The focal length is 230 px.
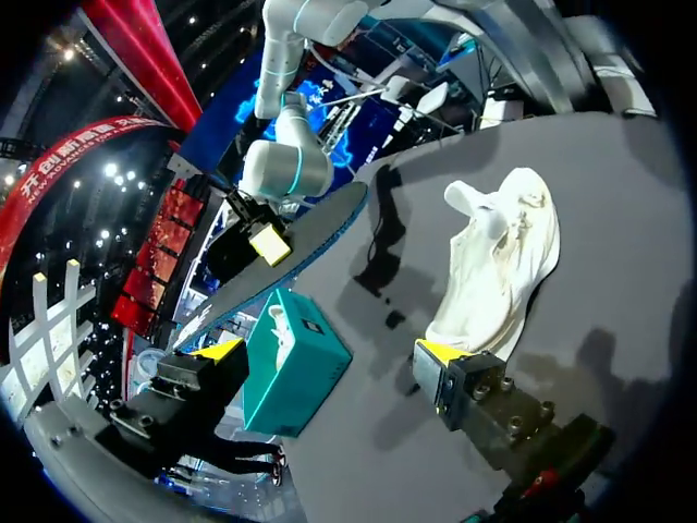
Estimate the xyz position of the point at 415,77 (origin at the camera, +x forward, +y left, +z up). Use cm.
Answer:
(182.4, -80.5, 199.3)

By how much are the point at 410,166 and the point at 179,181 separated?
18.206 ft

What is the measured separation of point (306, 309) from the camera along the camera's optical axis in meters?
0.652

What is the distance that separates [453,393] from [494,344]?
0.186 m

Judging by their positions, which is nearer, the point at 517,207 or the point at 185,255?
the point at 517,207

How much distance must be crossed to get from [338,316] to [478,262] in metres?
0.439

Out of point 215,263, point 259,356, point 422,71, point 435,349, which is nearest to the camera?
point 435,349

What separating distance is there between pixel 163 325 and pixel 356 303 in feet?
20.861

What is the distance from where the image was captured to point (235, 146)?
2.217 m

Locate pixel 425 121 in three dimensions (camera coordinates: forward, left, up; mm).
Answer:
(1960, -868, 1446)

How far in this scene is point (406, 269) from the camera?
0.461m

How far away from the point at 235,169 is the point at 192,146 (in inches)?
26.27

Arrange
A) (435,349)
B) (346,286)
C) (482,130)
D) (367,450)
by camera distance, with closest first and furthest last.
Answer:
1. (435,349)
2. (367,450)
3. (482,130)
4. (346,286)

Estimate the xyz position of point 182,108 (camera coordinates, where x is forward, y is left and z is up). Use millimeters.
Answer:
(2822, 2987, 2868)

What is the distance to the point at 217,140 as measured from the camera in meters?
2.120

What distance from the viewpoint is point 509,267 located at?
0.605 ft

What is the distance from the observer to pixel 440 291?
36.1 cm

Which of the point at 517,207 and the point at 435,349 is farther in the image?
the point at 517,207

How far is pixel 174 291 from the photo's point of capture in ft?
15.084

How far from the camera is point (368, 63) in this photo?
275.3 cm

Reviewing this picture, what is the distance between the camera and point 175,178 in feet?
13.240

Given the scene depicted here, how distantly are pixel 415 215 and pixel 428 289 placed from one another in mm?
204

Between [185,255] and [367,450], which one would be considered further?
[185,255]
